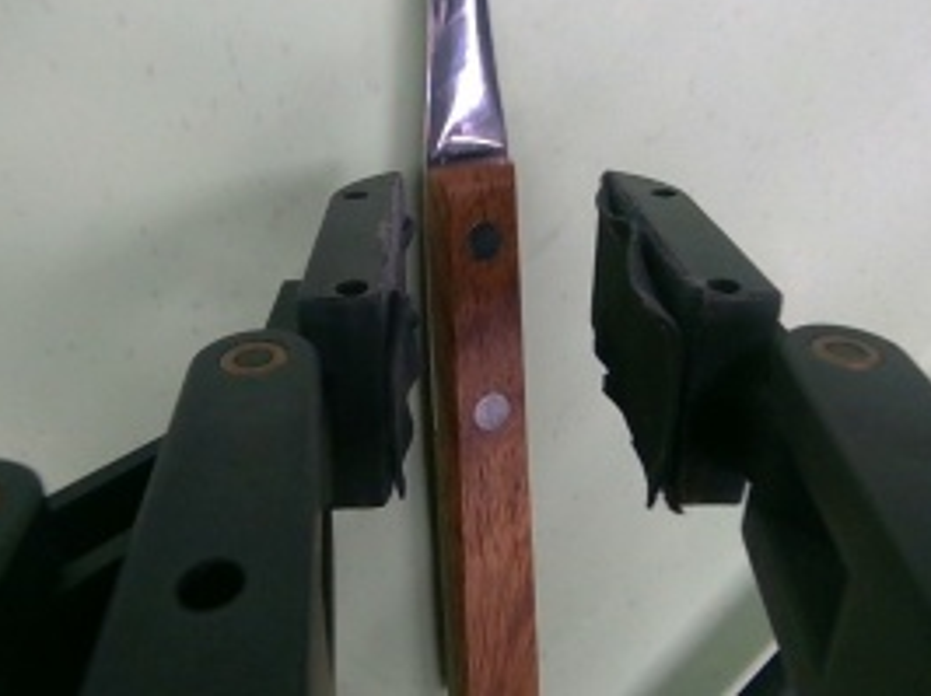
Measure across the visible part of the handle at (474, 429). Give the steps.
Real size ≈ 1.2 cm
Edges: (434, 431), (521, 427)
Size in pixels = sqrt((521 - 434)^2 + (431 - 427)^2) = 87 px
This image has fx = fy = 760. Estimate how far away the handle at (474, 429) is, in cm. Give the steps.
Distance = focal length * real size / size in pixels = 760 * 1.2 / 87 = 10.5 cm
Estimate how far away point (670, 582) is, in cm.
15.0
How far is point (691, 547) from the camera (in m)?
0.15
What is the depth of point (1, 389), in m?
0.10
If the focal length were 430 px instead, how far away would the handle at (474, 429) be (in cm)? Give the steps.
Distance = focal length * real size / size in pixels = 430 * 1.2 / 87 = 5.9 cm
